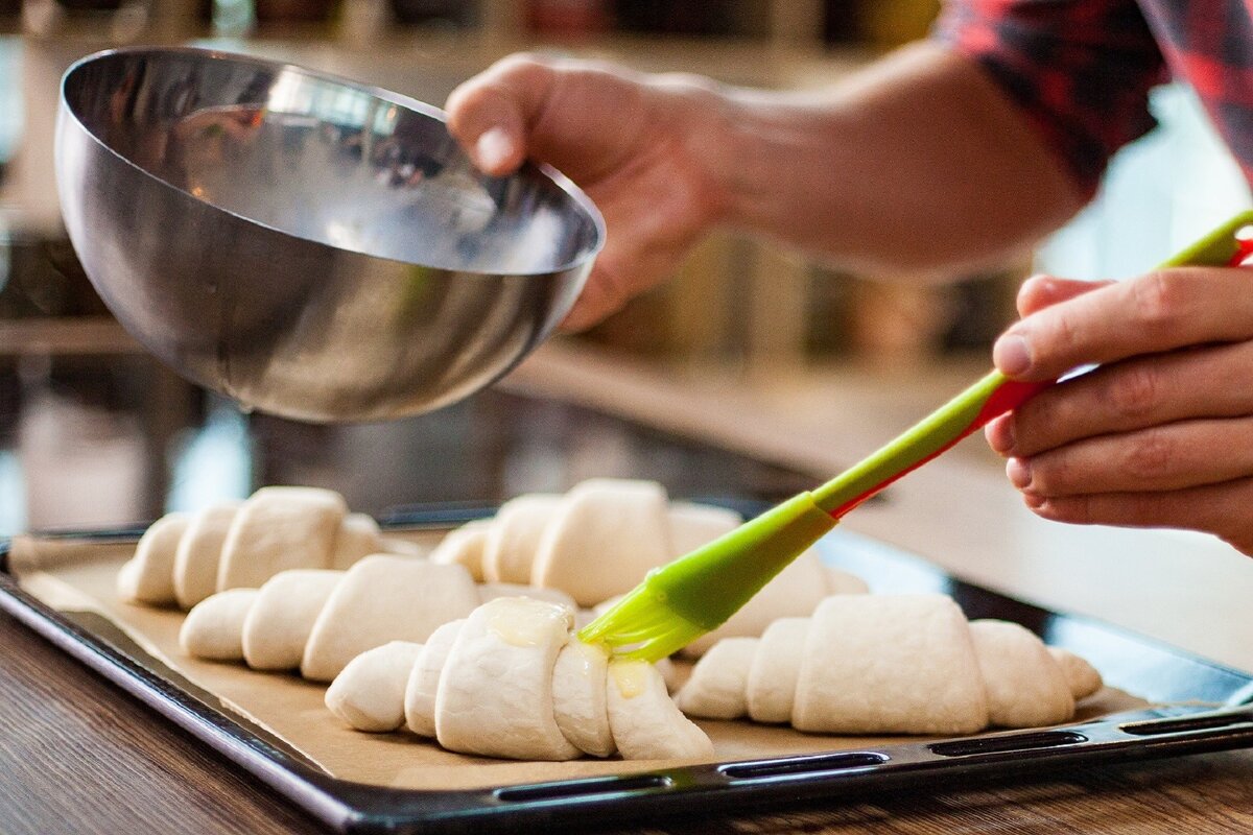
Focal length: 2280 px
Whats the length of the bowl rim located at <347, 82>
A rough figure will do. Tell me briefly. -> Probably 21cm.
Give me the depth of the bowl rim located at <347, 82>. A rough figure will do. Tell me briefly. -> I'd say 86cm.
